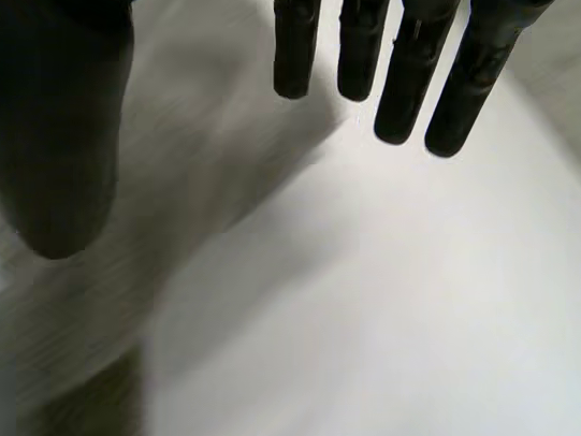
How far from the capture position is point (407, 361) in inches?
10.38

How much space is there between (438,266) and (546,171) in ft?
1.04

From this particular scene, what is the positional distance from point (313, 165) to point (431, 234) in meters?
0.11

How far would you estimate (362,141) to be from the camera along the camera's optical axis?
13.32 inches

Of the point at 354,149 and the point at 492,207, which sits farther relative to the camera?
the point at 492,207

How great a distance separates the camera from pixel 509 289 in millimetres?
357

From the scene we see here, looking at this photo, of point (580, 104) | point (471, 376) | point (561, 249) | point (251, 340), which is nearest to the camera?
point (251, 340)

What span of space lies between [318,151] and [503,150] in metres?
0.29

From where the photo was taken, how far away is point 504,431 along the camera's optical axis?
0.935 feet

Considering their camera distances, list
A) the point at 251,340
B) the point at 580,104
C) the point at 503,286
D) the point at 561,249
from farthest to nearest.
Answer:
1. the point at 580,104
2. the point at 561,249
3. the point at 503,286
4. the point at 251,340

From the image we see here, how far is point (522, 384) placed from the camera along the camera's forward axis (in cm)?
31.3

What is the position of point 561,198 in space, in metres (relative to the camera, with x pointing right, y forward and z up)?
(0.331, 0.515, 0.024)

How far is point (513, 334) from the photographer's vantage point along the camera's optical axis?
0.33 metres

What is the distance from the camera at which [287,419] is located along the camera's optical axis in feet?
0.69

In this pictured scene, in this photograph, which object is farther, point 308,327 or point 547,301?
point 547,301

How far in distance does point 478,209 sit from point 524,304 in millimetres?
89

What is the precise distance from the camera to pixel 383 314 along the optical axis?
0.27 m

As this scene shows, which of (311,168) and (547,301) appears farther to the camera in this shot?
(547,301)

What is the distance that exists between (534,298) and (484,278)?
6.9 centimetres

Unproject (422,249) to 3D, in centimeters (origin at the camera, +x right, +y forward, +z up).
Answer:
(9.8, 31.4, -2.3)

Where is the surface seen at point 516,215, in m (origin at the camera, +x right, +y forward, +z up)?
(0.226, 0.424, 0.003)

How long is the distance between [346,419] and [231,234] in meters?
0.12

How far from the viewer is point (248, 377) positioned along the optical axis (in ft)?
0.69
